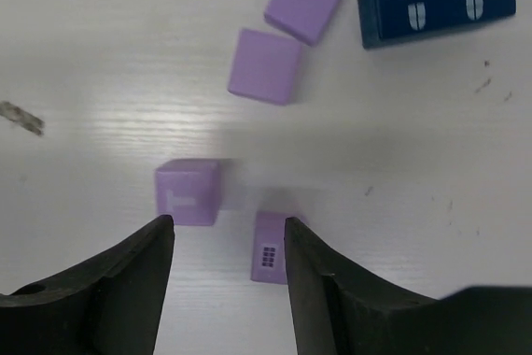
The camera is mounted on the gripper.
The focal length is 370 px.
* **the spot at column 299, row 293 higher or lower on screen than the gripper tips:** lower
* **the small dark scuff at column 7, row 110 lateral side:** left
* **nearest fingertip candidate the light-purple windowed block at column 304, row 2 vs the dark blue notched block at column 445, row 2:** the light-purple windowed block
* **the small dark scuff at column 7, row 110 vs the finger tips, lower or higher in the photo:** higher
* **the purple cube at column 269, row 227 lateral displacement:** 2.1 cm to the right
